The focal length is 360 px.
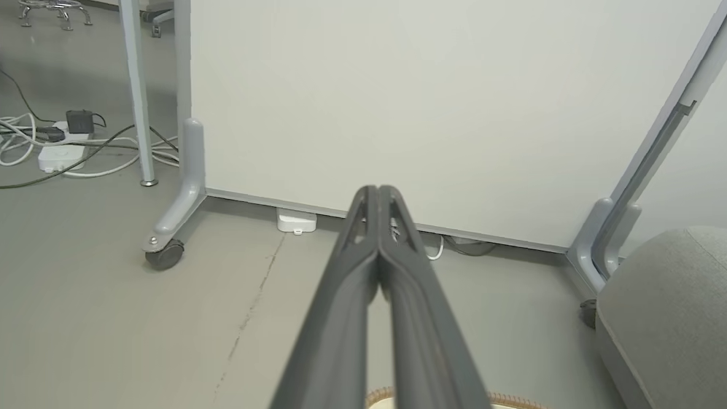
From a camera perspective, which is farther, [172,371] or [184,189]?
[184,189]

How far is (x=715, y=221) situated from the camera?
32.88 inches

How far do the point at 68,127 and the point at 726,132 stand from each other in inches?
68.02

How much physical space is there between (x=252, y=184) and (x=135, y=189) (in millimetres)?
329

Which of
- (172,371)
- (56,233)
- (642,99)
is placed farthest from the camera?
(56,233)

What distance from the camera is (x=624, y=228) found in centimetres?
86.0

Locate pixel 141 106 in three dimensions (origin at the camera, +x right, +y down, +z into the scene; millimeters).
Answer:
(-538, -239, 872)

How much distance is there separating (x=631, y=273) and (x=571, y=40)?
1.473 ft

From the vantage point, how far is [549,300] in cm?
85.6

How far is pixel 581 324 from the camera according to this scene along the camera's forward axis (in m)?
0.807

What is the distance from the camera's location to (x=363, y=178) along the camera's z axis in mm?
823

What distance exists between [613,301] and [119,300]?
89.9cm

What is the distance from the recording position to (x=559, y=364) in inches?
28.03

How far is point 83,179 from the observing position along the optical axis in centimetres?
92.9

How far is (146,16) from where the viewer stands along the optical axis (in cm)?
253.4

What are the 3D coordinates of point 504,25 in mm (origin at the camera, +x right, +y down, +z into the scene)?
(265, -336, 623)

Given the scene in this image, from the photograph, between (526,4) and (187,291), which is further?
(187,291)

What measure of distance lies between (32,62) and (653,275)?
233.3 centimetres

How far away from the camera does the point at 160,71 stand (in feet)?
5.770

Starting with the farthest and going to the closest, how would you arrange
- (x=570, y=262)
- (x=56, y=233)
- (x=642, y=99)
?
(x=570, y=262), (x=56, y=233), (x=642, y=99)

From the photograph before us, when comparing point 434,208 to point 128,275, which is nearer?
point 128,275

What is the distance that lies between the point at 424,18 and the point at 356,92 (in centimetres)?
19.4

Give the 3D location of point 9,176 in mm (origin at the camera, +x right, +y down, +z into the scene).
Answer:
(-862, -67, 885)
